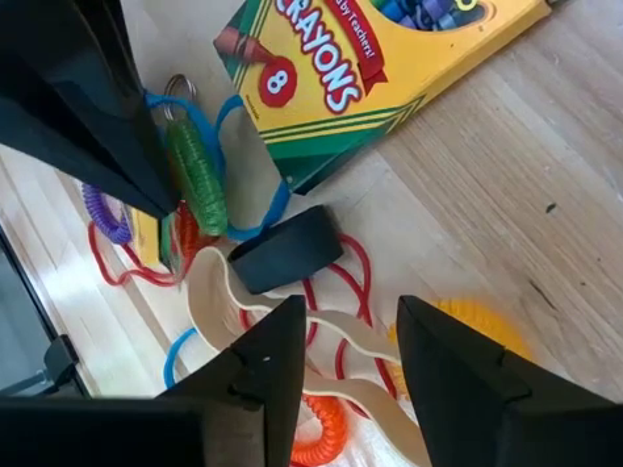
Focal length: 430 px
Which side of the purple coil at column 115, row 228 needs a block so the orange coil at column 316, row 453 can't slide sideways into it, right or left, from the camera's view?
right
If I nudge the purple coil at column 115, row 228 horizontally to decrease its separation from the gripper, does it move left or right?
right
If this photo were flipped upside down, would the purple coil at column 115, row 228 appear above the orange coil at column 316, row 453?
no
